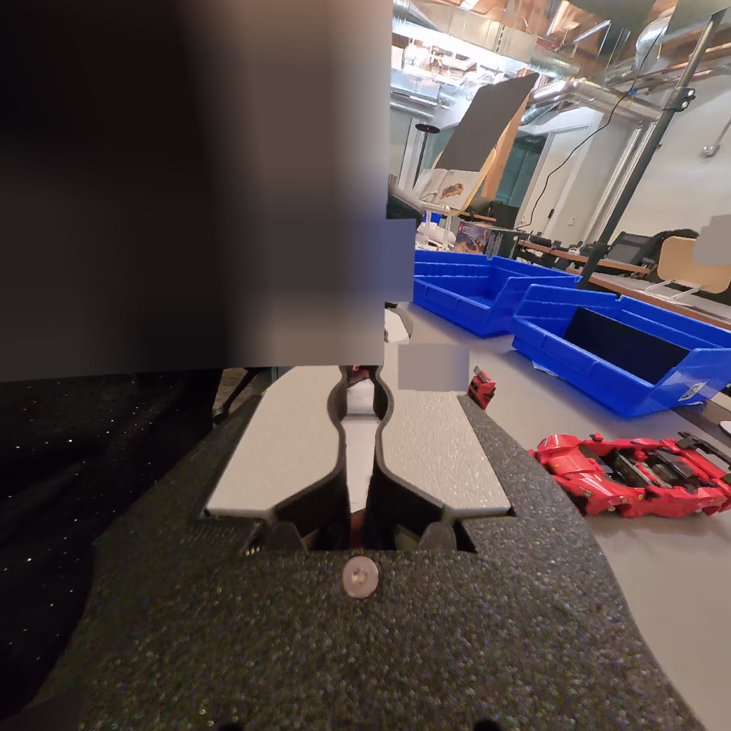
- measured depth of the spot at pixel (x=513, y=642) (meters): 0.043
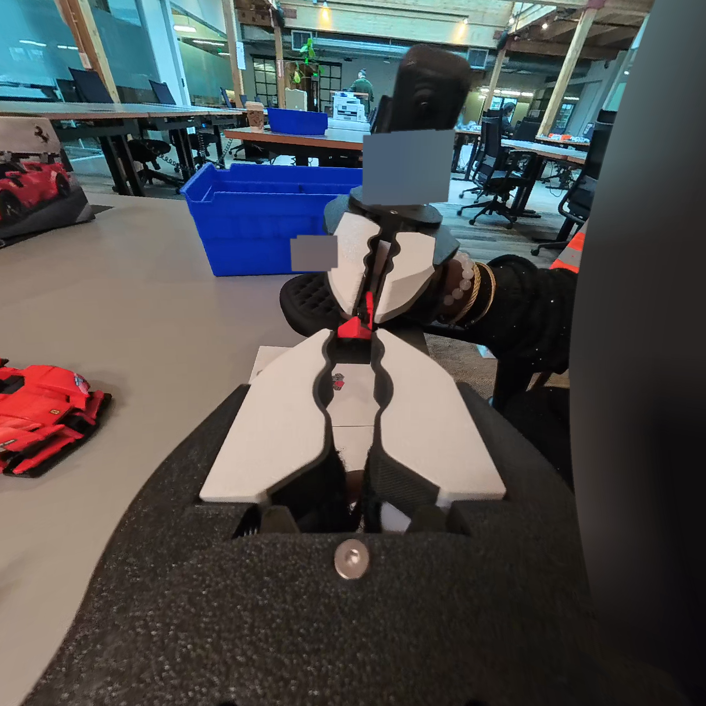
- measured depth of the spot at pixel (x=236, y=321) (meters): 0.311
